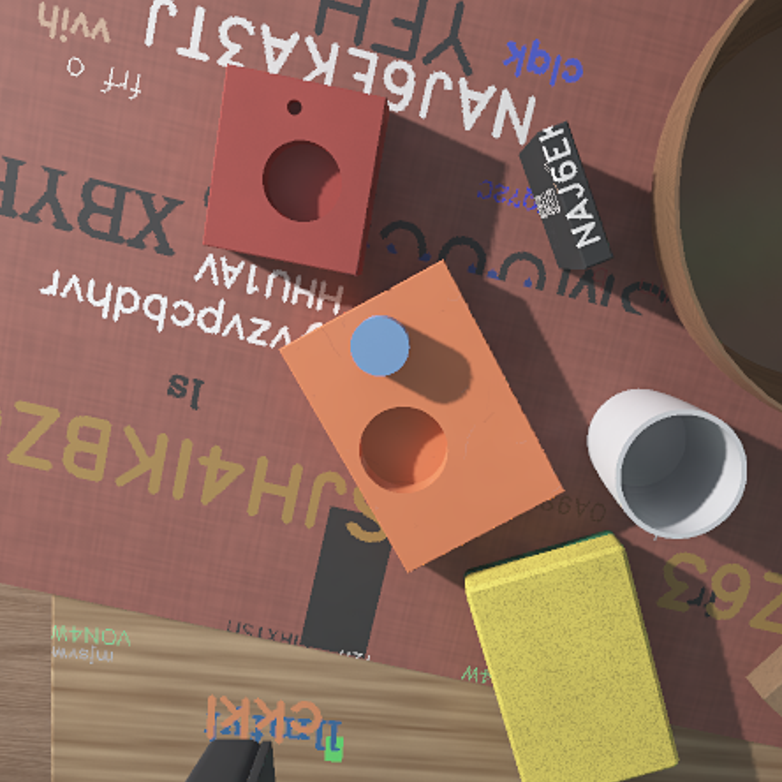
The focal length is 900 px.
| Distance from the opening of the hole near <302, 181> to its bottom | 13 mm |
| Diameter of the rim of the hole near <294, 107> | 6 mm |
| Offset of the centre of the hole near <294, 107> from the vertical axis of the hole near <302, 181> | 28 mm |
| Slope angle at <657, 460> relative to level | 0° |
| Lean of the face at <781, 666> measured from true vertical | 1° |
